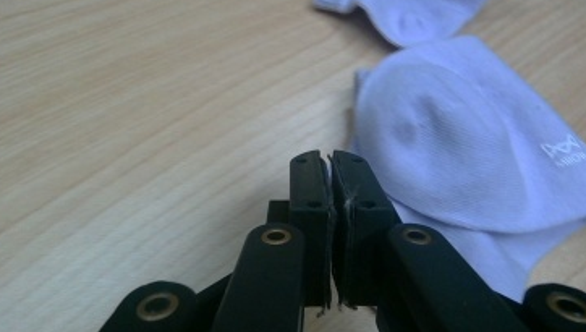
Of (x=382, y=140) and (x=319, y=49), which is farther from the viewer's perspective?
(x=319, y=49)

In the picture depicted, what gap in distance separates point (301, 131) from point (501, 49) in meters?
0.113

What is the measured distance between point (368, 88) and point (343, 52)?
1.36 inches

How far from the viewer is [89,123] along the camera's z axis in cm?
13.7

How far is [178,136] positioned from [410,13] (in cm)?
12.9

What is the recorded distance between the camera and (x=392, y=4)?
178 millimetres

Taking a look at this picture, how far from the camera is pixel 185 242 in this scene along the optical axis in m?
0.117

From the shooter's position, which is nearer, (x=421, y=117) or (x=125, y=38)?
(x=421, y=117)

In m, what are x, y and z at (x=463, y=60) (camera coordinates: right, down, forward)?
(0.077, -0.048, 0.159)

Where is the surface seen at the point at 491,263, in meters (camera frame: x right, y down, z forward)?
(0.066, 0.032, 0.115)

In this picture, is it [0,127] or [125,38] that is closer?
[0,127]

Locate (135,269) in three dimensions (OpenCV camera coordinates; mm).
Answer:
(-51, 33, 112)

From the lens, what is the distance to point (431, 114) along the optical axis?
133mm

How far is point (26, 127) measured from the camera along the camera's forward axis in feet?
0.442

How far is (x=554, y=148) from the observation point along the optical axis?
14.2 cm

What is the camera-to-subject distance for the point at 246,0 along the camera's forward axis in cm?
17.9

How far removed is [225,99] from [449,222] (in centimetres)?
9.8

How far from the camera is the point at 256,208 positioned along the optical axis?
12.4 centimetres

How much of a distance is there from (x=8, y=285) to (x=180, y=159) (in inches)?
2.56

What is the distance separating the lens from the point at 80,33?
0.527 feet

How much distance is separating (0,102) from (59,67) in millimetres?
26
